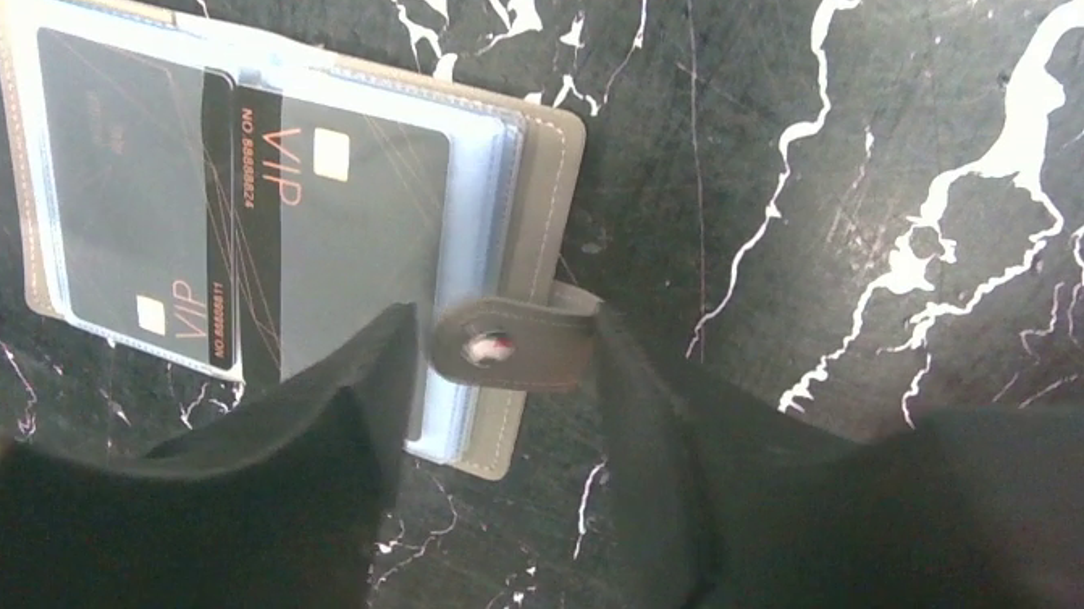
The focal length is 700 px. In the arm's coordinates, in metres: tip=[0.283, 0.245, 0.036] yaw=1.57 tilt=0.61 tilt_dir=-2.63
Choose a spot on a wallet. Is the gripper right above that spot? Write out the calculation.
Wallet: pixel (272, 184)
Spot straight below the gripper: (504, 318)
Error right in the image: about -0.059 m
Error up in the image: about 0.022 m
Image right, in the arm's axes = (cos(yaw), sin(yaw)) = (cos(1.57), sin(1.57)) = (0.001, 1.000)
Image up, in the arm's axes = (-sin(yaw), cos(yaw)) = (-1.000, 0.001)
Move = error right * image right + error up * image up = -0.059 * (0.001, 1.000) + 0.022 * (-1.000, 0.001) = (-0.022, -0.059) m
Target = tip + move = (0.283, 0.245) + (-0.022, -0.059) = (0.261, 0.186) m
Length of the move = sqrt((-0.022)^2 + (-0.059)^2) = 0.063 m
Lined up (within 0.02 m)? 0.063 >= 0.02, so no
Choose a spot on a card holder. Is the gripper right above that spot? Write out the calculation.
Card holder: pixel (538, 196)
Spot straight below the gripper: (504, 318)
Error right in the image: about 0.003 m
Error up in the image: about 0.022 m
Image right, in the arm's axes = (cos(yaw), sin(yaw)) = (cos(1.57), sin(1.57)) = (0.001, 1.000)
Image up, in the arm's axes = (-sin(yaw), cos(yaw)) = (-1.000, 0.001)
Move = error right * image right + error up * image up = 0.003 * (0.001, 1.000) + 0.022 * (-1.000, 0.001) = (-0.022, 0.003) m
Target = tip + move = (0.283, 0.245) + (-0.022, 0.003) = (0.261, 0.248) m
Length of the move = sqrt((-0.022)^2 + 0.003^2) = 0.022 m
Lined up (within 0.02 m)? 0.022 >= 0.02, so no
